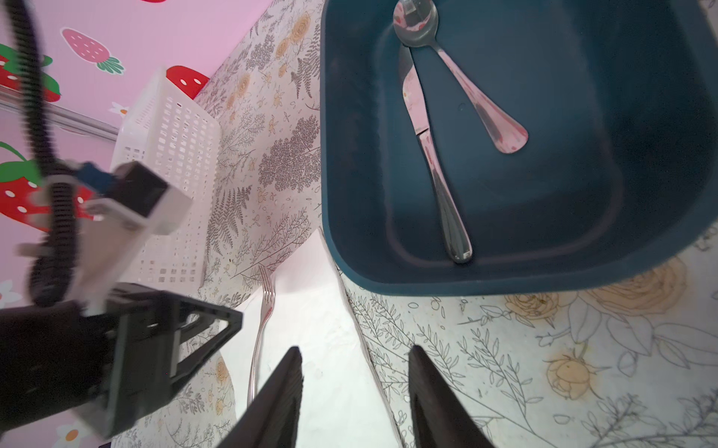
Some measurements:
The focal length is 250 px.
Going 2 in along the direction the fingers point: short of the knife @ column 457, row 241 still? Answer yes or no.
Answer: yes
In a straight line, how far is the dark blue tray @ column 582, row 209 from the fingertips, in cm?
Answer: 13.9 cm
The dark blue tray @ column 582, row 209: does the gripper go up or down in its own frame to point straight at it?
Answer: up
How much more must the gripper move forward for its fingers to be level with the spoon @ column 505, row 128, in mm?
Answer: 108 mm
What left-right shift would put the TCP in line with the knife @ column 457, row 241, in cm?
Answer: right 7.0 cm
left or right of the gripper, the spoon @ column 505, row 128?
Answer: right
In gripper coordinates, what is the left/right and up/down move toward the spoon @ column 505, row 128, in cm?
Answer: right 10.0 cm; up 6.3 cm
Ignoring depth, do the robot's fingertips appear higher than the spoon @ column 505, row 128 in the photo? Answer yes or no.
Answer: no
